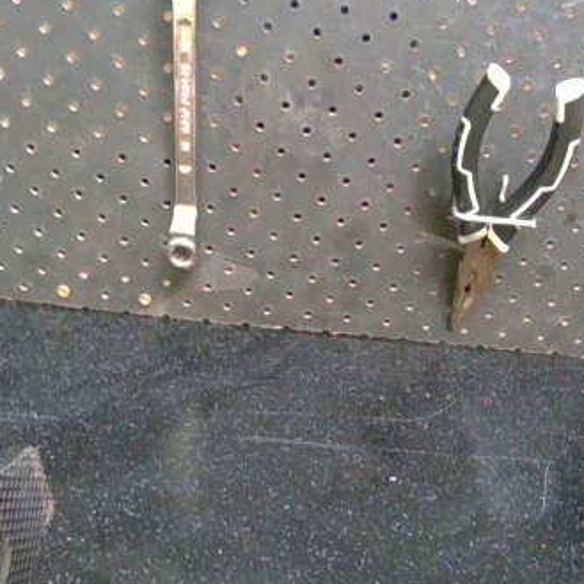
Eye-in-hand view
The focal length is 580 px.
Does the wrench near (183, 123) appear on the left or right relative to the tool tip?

Left, that's it.

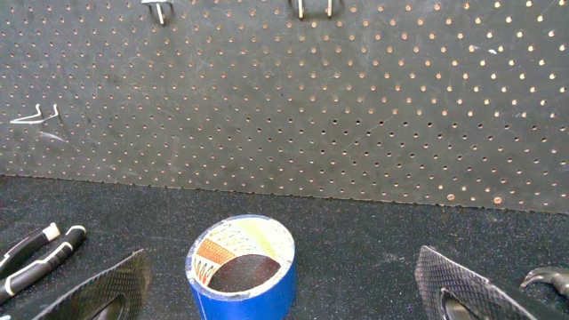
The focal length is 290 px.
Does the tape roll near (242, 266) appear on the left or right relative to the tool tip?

Left, that's it.

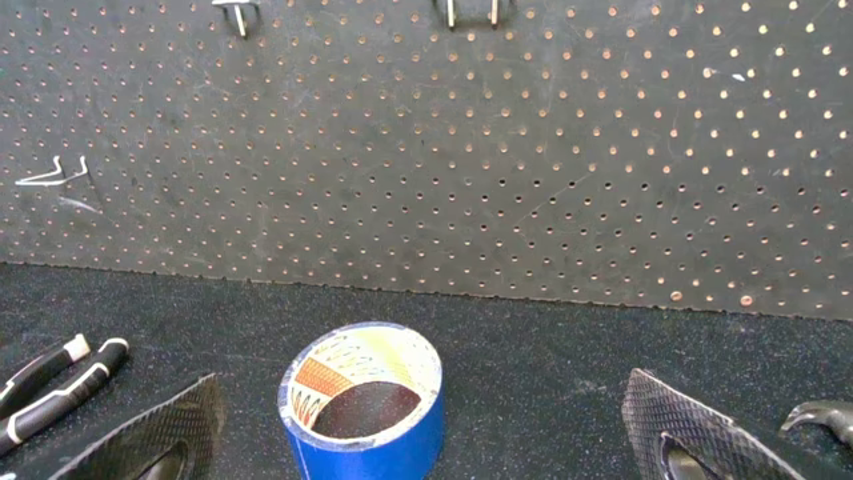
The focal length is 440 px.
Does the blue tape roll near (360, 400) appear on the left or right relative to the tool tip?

Left, that's it.

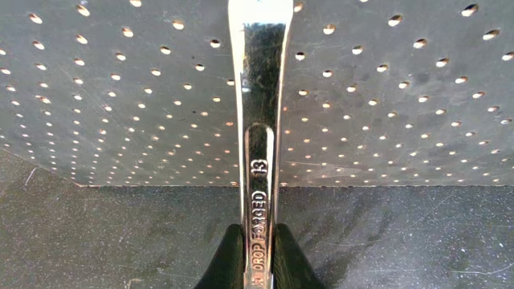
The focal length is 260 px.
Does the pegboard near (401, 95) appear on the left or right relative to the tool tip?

Right, that's it.

